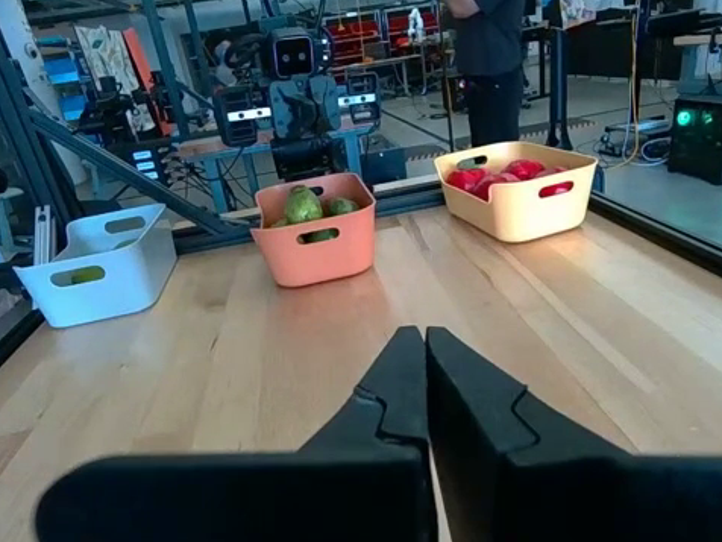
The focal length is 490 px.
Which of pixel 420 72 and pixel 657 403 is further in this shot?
pixel 420 72

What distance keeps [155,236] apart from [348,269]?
0.859 feet

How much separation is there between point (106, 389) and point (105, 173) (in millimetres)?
421

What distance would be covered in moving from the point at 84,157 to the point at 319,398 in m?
0.537

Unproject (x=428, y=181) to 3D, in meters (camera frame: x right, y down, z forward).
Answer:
(0.114, -0.151, 0.828)

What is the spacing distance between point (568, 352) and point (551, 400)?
59 mm

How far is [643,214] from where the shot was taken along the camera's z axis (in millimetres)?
570

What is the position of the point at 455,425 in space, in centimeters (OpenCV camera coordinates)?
(1.5, 2.5, 7.8)

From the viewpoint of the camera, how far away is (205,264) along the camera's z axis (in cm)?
66.2

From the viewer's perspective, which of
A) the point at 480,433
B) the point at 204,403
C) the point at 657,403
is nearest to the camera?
the point at 480,433

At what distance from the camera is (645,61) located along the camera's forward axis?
3.924 metres

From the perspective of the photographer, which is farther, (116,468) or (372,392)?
(372,392)

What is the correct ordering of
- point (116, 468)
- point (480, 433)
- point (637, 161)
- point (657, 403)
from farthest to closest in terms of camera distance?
point (637, 161), point (657, 403), point (480, 433), point (116, 468)

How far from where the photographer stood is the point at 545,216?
0.587m

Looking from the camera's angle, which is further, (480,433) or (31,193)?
(31,193)

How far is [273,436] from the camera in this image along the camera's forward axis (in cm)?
34.6

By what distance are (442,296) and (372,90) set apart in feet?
0.873

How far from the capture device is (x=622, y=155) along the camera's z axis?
3.649m

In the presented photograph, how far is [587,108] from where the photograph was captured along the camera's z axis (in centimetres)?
433.5

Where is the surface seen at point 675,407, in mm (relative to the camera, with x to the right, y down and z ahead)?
(207, 90, 315)

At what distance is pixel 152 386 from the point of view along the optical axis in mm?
423

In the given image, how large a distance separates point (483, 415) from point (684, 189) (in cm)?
371.4

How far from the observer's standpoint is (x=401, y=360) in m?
0.086
